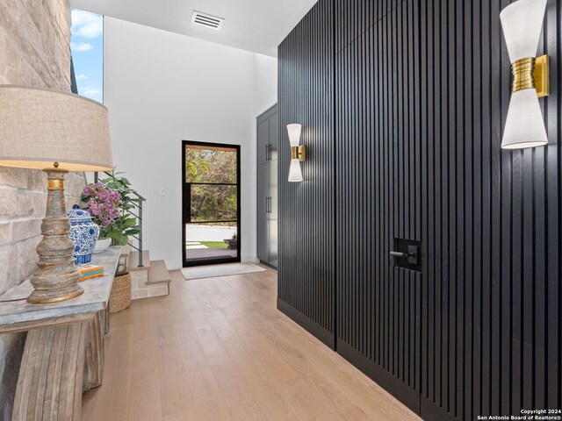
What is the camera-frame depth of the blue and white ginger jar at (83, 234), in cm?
170.8
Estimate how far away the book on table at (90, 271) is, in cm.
147.2
